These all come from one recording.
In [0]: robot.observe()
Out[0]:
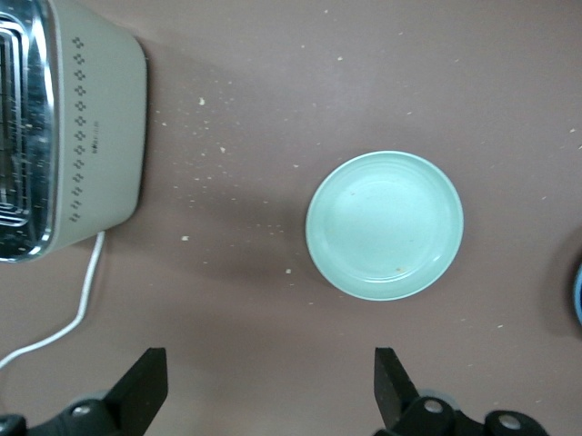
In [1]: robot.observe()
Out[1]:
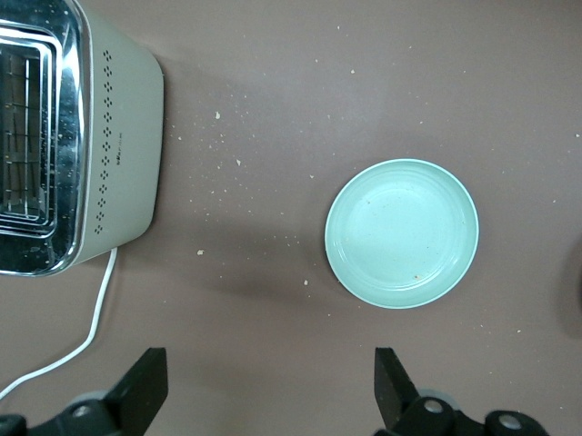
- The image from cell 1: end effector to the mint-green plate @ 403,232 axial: 31.3cm
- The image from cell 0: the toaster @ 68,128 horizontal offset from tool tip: 18.5cm left
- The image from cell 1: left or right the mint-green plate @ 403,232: right
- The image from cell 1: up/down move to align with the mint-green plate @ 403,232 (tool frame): 2.1cm up
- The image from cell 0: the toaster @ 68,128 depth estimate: 30.2cm
